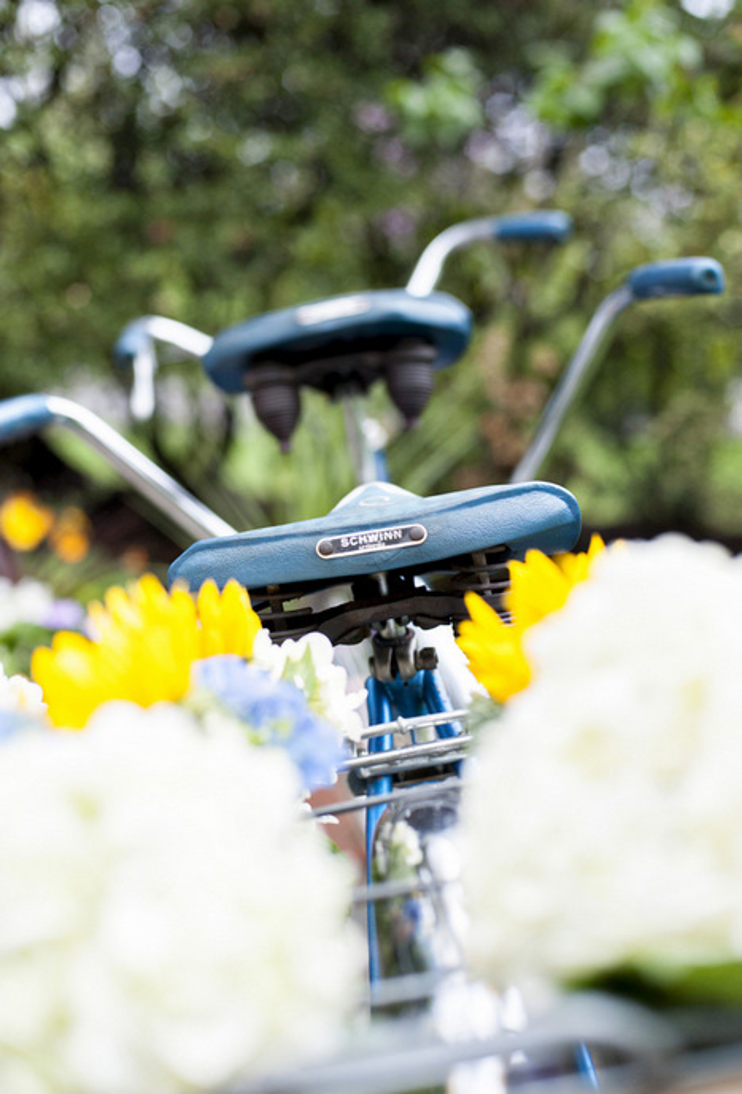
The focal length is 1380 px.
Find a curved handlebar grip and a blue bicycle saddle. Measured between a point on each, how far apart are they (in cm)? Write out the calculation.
Curved handlebar grip: at (677, 279), depth: about 102.6 cm
Blue bicycle saddle: at (388, 536), depth: about 70.1 cm
Offset across the image: about 29.3 cm
Depth offset = 102.6 - 70.1 = 32.5 cm
Total distance = sqrt(offset across the image^2 + depth offset^2) = sqrt(29.3^2 + 32.5^2) = 43.8 cm
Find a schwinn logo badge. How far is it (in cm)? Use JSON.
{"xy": [372, 541], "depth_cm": 70.1}
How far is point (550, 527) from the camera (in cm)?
70.7
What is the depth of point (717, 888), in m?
0.462
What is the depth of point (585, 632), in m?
0.494
